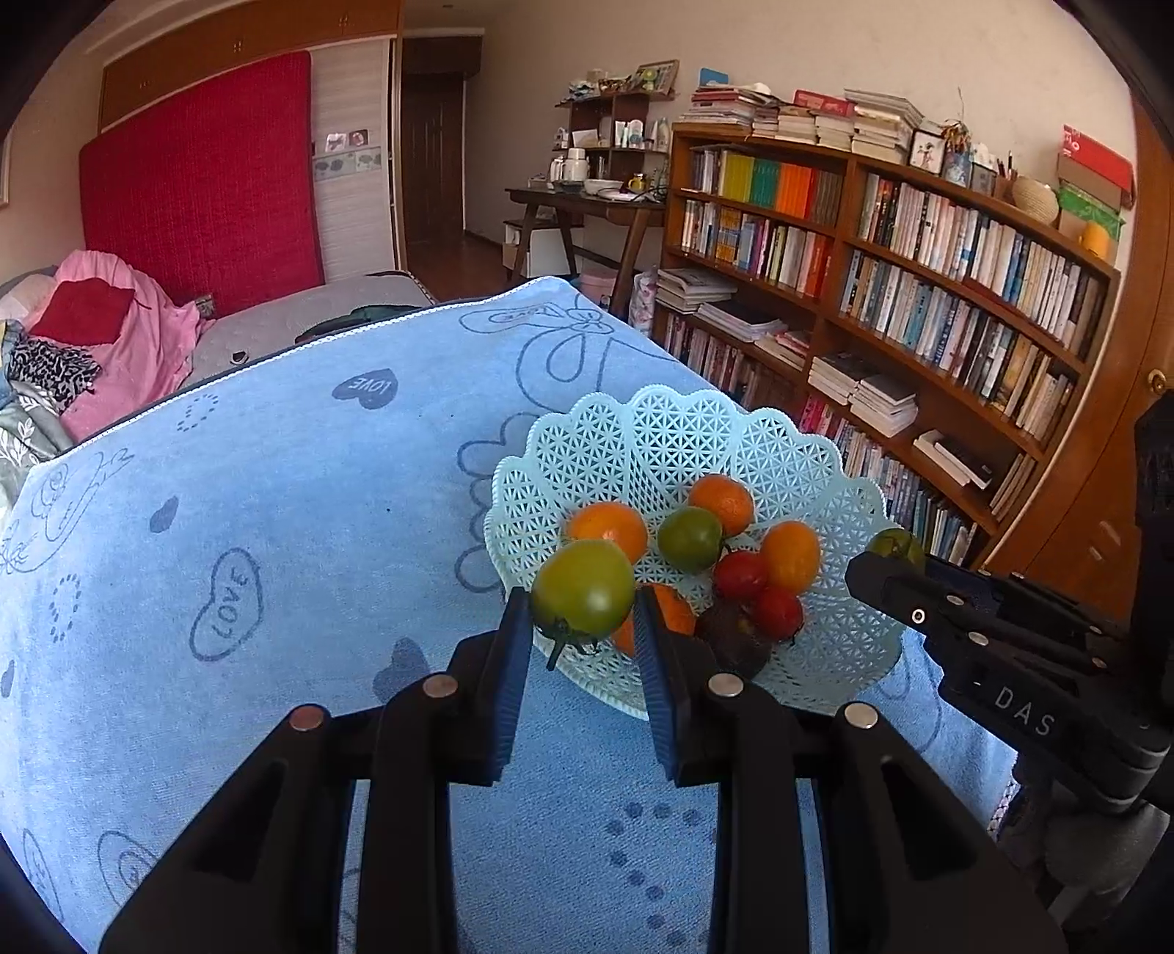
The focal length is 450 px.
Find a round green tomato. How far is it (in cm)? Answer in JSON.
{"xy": [584, 588], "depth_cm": 11.2}
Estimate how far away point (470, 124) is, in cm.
376.9
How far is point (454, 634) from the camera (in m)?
0.216
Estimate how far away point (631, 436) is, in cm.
28.5
